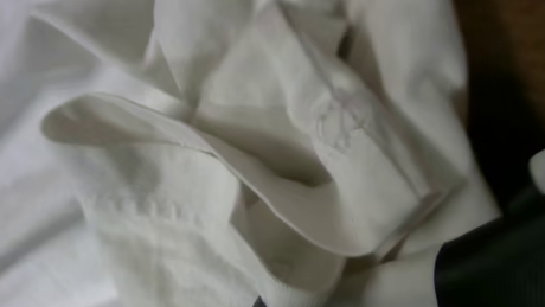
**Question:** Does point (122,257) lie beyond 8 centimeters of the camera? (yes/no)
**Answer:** yes

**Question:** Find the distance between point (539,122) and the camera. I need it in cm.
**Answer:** about 9 centimeters

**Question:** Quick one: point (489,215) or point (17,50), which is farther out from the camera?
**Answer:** point (17,50)

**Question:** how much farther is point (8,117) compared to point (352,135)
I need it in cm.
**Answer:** about 9 centimeters

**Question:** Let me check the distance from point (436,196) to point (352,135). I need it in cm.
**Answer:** about 2 centimeters

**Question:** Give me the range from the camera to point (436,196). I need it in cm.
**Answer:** about 6 centimeters

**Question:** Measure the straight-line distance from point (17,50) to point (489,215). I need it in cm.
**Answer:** about 15 centimeters

